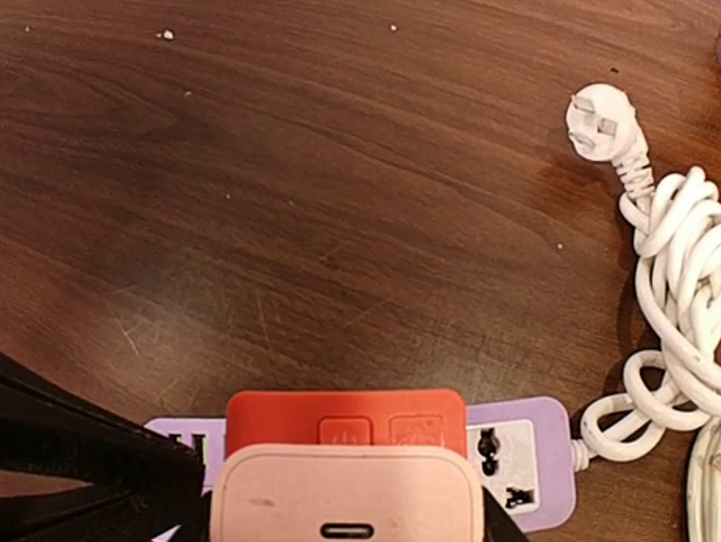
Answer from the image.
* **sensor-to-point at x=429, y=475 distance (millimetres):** 78
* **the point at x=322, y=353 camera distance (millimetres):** 221
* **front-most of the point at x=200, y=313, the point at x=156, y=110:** point at x=200, y=313
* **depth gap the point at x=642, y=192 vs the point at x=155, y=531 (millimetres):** 122
